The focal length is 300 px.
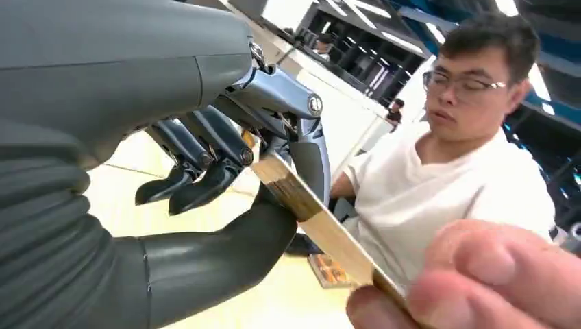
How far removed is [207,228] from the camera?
404 mm

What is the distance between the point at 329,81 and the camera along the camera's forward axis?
0.482m

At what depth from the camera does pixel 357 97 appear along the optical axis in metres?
0.522

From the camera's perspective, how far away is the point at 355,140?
22.31 inches
